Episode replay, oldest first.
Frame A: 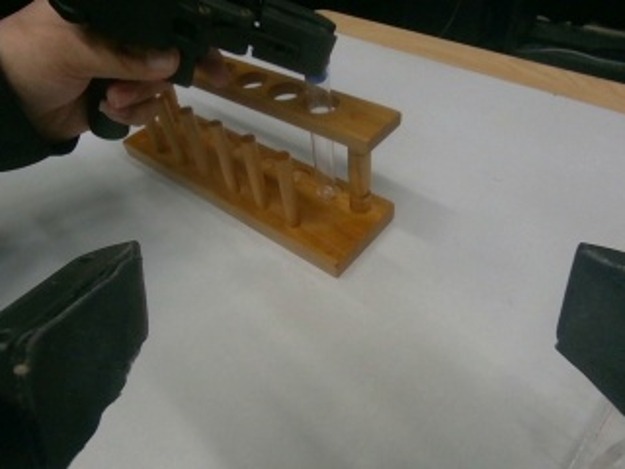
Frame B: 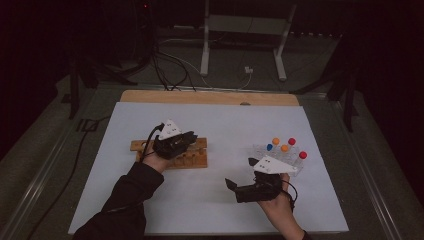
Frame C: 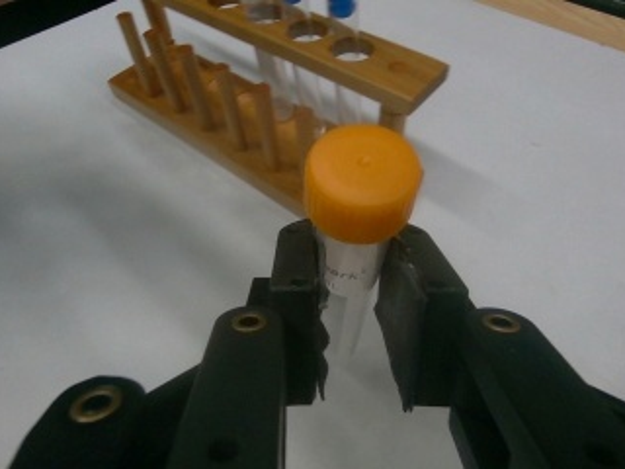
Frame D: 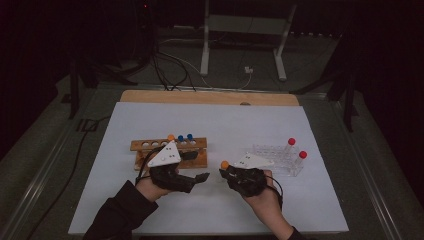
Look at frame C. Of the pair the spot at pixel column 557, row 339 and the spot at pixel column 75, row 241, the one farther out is the spot at pixel column 75, row 241.
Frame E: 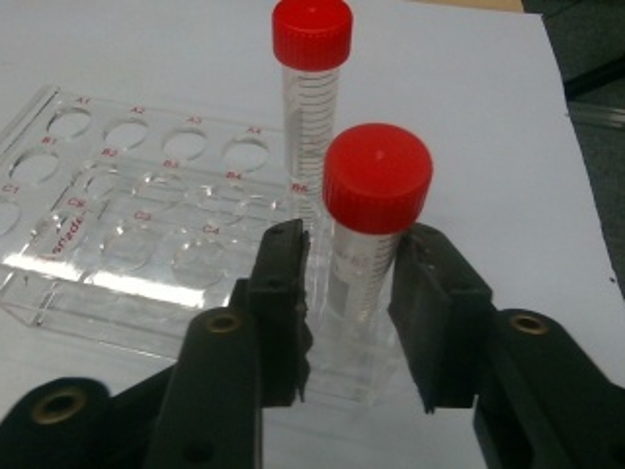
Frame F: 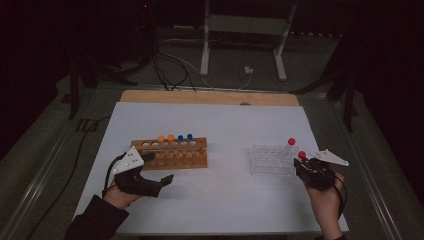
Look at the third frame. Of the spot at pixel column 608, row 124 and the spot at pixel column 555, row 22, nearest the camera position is the spot at pixel column 608, row 124.
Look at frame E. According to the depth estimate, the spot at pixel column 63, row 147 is 15.6 cm from the camera.
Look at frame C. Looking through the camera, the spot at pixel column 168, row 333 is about 21.7 cm away.
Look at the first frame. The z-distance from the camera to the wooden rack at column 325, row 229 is 28.1 cm.
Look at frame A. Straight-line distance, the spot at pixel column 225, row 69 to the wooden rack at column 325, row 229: 12.8 cm.
